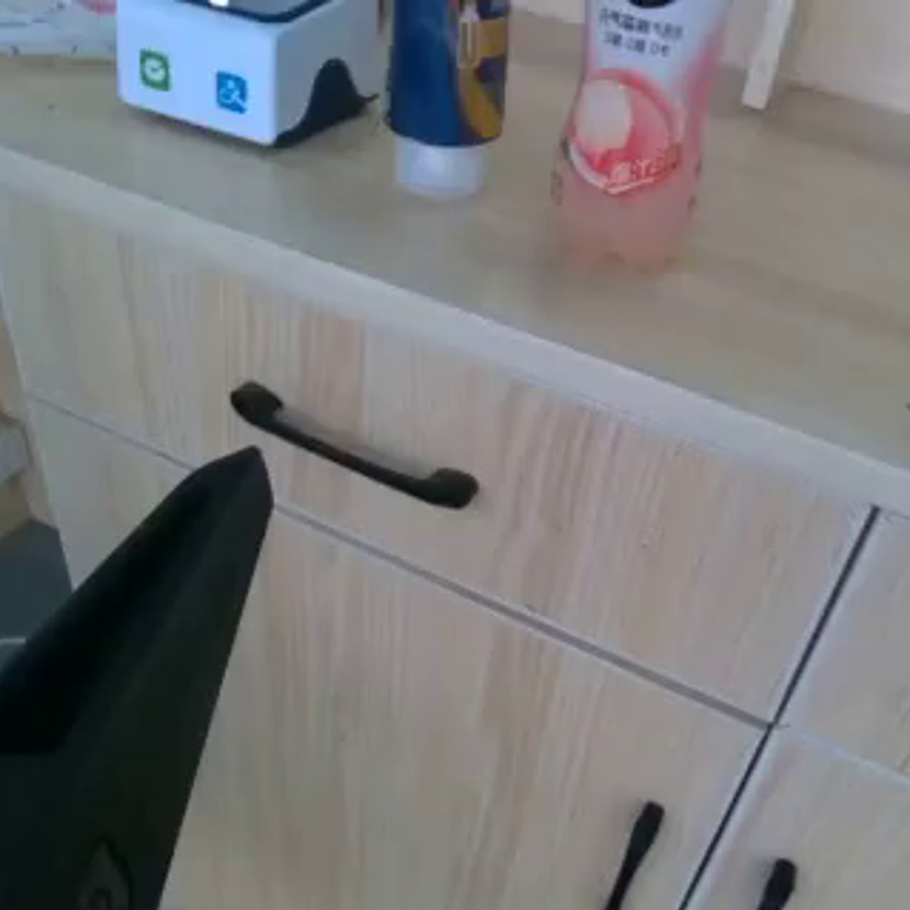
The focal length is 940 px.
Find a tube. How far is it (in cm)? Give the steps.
Position in the image: (446, 84)
Endpoints: (385, 94), (502, 99)
Size in the image = √((502 - 385)² + (99 - 94)²) = 117 px
Real size ≈ 5.4 cm
Depth = focal length × real size / size in the image = 940 × 5.4 / 117 = 43.4 cm
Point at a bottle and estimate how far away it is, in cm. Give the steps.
Position in the image: (640, 129)
Endpoints: (568, 114), (703, 137)
Size in the image = √((703 - 568)² + (137 - 114)²) = 137 px
Real size ≈ 5.7 cm
Depth = focal length × real size / size in the image = 940 × 5.7 / 137 = 39.1 cm
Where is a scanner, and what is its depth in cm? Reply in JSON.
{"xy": [232, 58], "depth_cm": 45.1}
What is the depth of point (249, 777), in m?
0.70
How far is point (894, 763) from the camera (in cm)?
41.3
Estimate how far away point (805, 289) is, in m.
0.43
